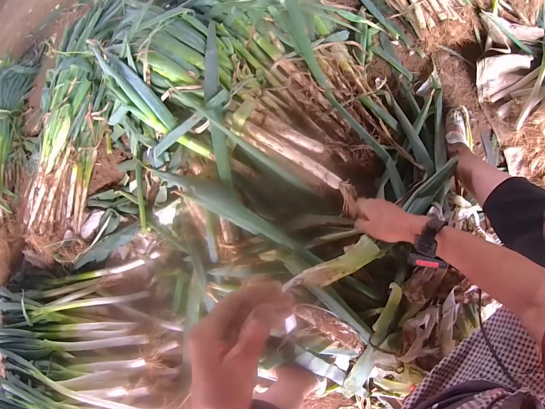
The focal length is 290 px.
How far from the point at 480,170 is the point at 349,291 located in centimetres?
38.5

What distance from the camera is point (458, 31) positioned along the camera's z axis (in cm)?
65.6

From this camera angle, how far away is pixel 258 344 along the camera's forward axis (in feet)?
0.722

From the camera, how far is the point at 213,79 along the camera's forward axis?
628 millimetres

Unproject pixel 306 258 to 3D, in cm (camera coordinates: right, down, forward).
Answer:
(6.2, 10.2, 53.7)

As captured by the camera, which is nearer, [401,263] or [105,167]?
[401,263]

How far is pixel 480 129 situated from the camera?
2.213 feet

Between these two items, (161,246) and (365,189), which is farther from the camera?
(161,246)

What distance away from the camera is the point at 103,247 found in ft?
2.681

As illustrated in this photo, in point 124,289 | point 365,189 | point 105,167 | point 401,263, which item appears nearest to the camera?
point 401,263

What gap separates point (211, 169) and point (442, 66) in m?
0.762

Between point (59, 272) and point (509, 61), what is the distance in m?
1.726

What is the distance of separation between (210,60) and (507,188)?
70.5 centimetres

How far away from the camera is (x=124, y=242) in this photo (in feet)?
2.692

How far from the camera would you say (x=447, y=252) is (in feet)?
1.160

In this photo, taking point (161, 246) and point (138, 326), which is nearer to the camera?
point (138, 326)

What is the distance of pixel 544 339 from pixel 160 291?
0.833 m

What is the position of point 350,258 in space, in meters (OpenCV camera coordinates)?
(0.133, 0.092, 0.478)

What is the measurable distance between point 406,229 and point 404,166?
27.1 centimetres

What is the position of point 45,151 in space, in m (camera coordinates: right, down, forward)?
(-0.902, -0.216, 0.875)

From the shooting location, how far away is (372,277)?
1.729 feet

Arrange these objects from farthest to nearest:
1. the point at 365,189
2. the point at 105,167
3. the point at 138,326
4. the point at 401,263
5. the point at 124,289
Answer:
1. the point at 105,167
2. the point at 124,289
3. the point at 138,326
4. the point at 365,189
5. the point at 401,263

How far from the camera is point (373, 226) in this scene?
45.0 cm
